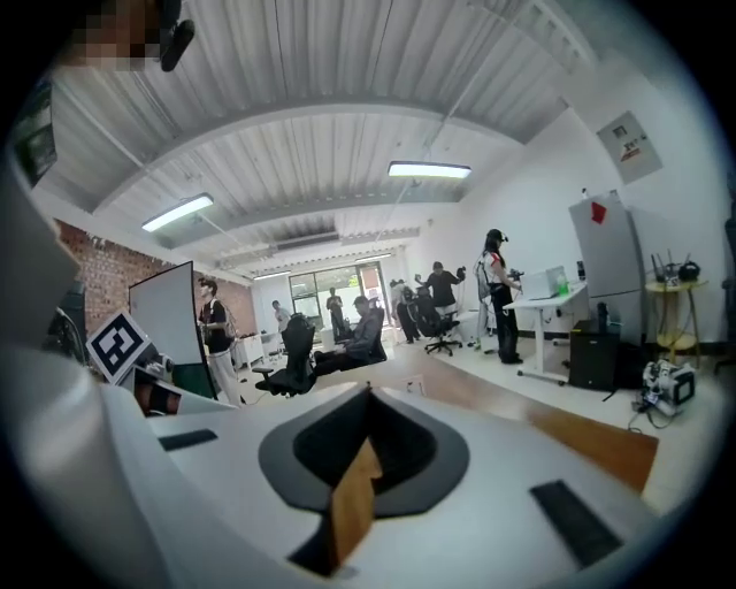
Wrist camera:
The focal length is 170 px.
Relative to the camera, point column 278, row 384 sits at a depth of 1.47 m.
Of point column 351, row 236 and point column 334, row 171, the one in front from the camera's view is point column 334, row 171.
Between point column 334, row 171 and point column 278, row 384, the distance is 2.72 m.
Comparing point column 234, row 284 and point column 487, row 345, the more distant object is point column 234, row 284.
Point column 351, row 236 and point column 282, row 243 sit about 1.74 m from each other.
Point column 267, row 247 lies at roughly 3.79 m from the camera.
